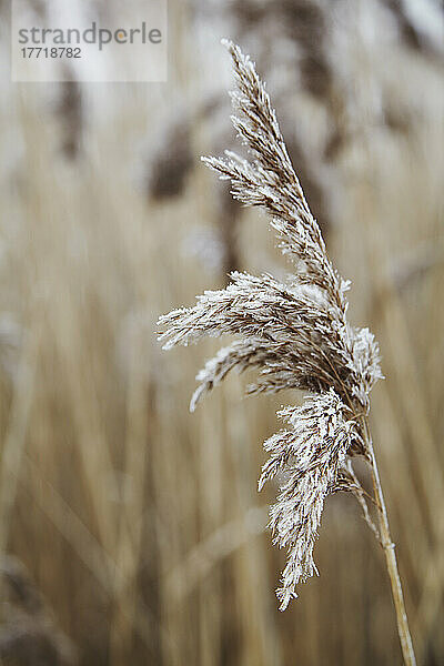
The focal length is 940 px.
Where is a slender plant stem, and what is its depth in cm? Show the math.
Position in the image: (391, 558)
Endpoints: (364, 421), (411, 665)
Apparent size = √((411 - 364)² + (665 - 421)²) = 248 px
True size ≈ 11.5 cm
Depth = focal length × true size / apparent size = 940 × 11.5 / 248 = 43.6 cm
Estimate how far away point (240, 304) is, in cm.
43.0
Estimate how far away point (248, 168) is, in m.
0.440
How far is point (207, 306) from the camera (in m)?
0.428
